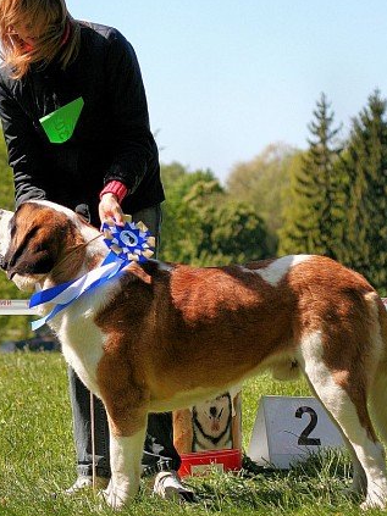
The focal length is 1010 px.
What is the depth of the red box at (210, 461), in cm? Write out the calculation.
Edges: (180, 466), (242, 459)
Real size: about 38.1 cm
Size in the image = sqrt((242 - 180)^2 + (466 - 459)^2) = 62 px
Distance from the camera = focal length * real size / size in the image = 1010 * 38.1 / 62 = 620.7 cm
